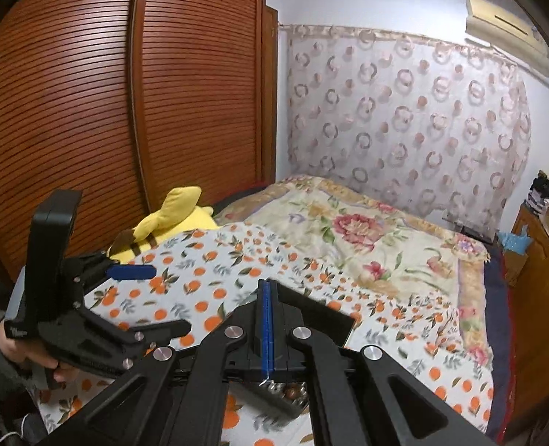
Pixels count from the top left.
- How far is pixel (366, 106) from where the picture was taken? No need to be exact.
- about 1.63 metres
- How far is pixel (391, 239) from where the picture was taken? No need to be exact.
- about 0.96 metres
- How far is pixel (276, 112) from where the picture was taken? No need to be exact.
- about 2.01 metres
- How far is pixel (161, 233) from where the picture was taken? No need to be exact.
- about 0.62 metres
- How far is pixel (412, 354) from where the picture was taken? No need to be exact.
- about 0.23 metres
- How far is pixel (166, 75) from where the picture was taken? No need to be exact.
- about 0.67 metres
